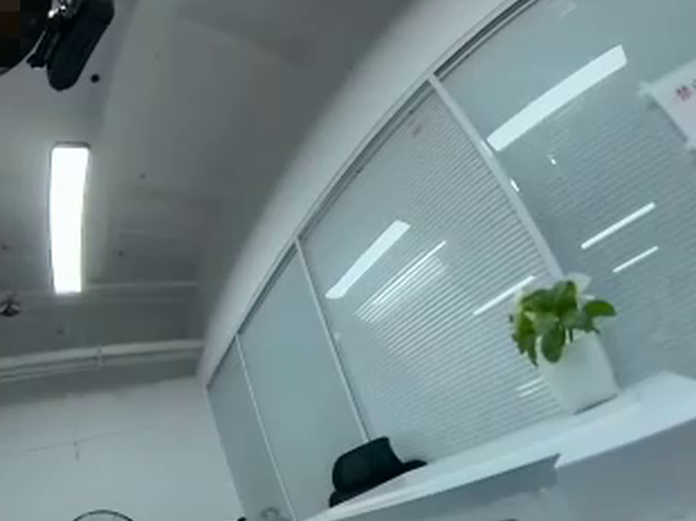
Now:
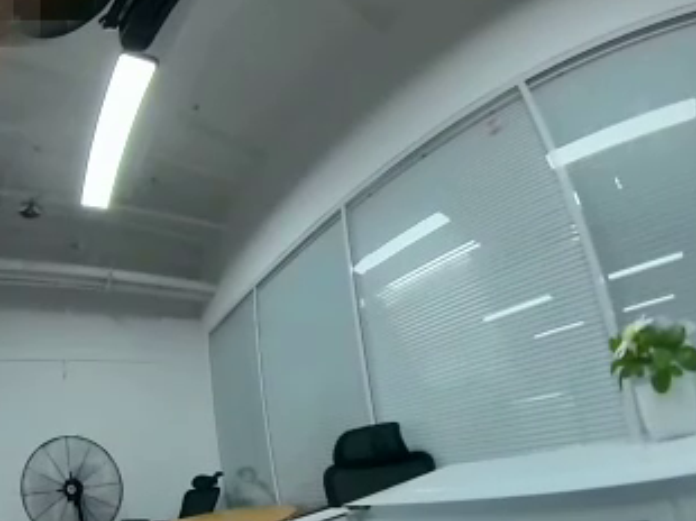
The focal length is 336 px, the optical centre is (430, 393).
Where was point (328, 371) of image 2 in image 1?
[317, 400]
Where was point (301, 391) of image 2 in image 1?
[298, 425]
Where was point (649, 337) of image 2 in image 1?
[533, 304]
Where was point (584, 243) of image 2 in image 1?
[523, 217]
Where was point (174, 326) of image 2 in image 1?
[171, 388]
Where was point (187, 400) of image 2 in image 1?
[199, 455]
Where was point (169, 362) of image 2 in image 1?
[174, 422]
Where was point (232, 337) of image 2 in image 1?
[227, 387]
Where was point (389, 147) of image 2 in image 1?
[326, 171]
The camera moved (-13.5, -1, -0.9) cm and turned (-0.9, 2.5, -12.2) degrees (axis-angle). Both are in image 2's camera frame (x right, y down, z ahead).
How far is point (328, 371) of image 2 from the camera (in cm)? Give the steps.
Same point in image 1: (317, 400)
Lens distortion: small
Corrected for the turn = (317, 400) rotated by (0.9, -2.5, 12.2) degrees = (302, 369)
Parallax in x = 302 − 328 = -26 px
Pixels from centre = 302 − 430 = -128 px
Depth = (focal length × move right − pixels from centre × move ahead) / parallax = (336 × (-13.5) − (-128) × (-0.9)) / (-26) = (-4536 − 115.2) / (-26) = -4651.2 / (-26) = 178.9 cm
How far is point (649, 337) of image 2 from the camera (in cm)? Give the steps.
Same point in image 1: (533, 304)
Lens distortion: too large to triangulate
Estimated depth ≈ 33.8 cm
